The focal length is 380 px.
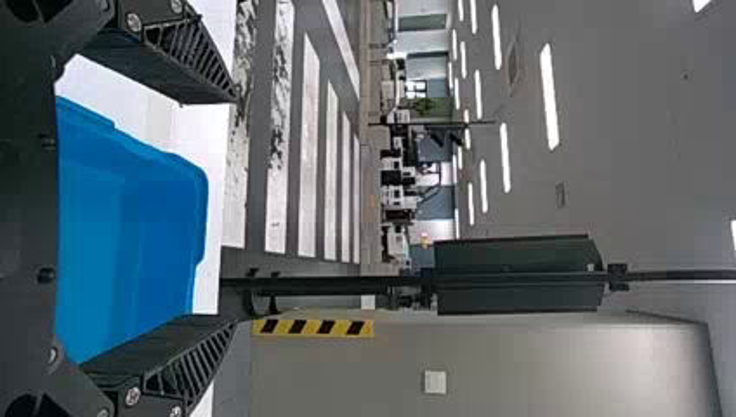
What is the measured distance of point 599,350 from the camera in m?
2.136

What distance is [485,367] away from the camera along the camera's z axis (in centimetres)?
219.5

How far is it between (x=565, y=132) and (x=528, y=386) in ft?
9.704

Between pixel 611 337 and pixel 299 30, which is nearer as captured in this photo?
pixel 611 337

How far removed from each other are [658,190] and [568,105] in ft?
5.867

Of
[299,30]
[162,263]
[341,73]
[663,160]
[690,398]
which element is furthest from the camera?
[341,73]

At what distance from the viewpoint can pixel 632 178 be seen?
9.233ft

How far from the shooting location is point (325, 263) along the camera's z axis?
4.258 meters

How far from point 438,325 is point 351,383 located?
0.626 metres

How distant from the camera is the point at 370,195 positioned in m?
7.607

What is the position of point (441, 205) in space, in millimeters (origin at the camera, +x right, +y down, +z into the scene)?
(1595, -22, 8893)

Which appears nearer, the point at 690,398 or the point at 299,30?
the point at 690,398

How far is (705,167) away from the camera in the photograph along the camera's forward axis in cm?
208.3

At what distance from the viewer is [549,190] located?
4644 mm

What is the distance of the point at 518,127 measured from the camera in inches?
237.89

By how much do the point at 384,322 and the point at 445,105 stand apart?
7.172 m

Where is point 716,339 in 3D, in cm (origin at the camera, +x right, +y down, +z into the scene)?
(186.3, 72.4, 204.1)

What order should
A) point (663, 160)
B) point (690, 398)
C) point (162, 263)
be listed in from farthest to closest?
point (663, 160)
point (690, 398)
point (162, 263)

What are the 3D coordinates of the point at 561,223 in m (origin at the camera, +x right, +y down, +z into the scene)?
(2.134, 0.187, 4.274)

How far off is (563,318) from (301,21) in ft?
11.132

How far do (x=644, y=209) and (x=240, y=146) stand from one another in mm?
2799

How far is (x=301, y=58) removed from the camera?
3594 millimetres

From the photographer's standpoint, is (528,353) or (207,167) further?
(528,353)
